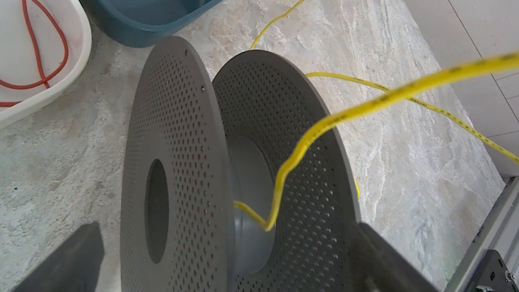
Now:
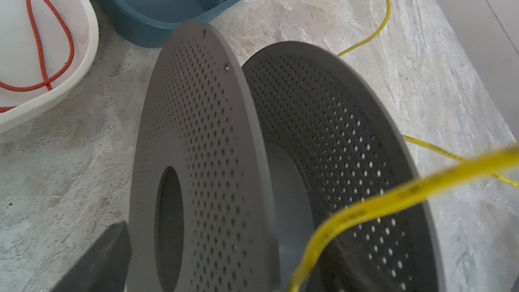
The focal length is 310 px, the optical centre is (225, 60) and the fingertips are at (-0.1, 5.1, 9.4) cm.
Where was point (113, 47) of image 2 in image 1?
[103, 47]
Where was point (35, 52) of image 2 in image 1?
[32, 53]
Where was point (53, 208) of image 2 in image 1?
[54, 191]
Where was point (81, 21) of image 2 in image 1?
[75, 26]
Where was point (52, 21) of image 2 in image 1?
[47, 25]
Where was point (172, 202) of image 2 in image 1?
[159, 187]
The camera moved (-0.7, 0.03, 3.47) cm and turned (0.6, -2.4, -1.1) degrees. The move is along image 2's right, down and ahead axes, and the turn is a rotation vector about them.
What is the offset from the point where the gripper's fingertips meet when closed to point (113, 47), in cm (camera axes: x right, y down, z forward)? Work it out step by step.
Same point in image 1: (103, 47)
Lens distortion: small
With the camera's turn undone = (103, 47) rotated by (-0.6, 2.4, 1.1) degrees = (118, 48)
Disparity in x = 118 - 113 = 5 px, too small to triangulate
Estimated depth ≈ 28.5 cm
Right of the camera = (x - centre x) × depth / focal length = (113 - 225) × 28.5 / 310 = -10.3 cm
Down from the camera = (y - centre y) × depth / focal length = (47 - 60) × 28.5 / 310 = -1.2 cm
Offset = (right, down, depth) - fingertips = (-10.3, -1.2, 28.5) - (-0.1, 5.1, 9.4) = (-10.2, -6.3, 19.1) cm
If I closed now, would that point be between the fingertips? no
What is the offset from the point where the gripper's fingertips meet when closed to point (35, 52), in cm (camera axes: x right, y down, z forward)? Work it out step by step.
Same point in image 1: (32, 53)
Lens distortion: small
With the camera's turn undone = (32, 53) rotated by (-0.6, 2.4, 1.1) degrees = (50, 53)
Disparity in x = 50 - 35 = 15 px
Pixels from centre = 50 - 225 = -175 px
Depth = (focal length × move right - pixels from centre × move ahead) / disparity = (310 × (-0.7) - (-175) × 3.47) / 15 = (-217 - (-607.25)) / 15 = 390.25 / 15 = 26.0 cm
Right of the camera = (x - centre x) × depth / focal length = (35 - 225) × 26.0 / 310 = -15.9 cm
Down from the camera = (y - centre y) × depth / focal length = (52 - 60) × 26.0 / 310 = -0.7 cm
Offset = (right, down, depth) - fingertips = (-15.9, -0.7, 26.0) - (-0.1, 5.1, 9.4) = (-15.8, -5.8, 16.6) cm
If I closed now, would that point be between the fingertips? no
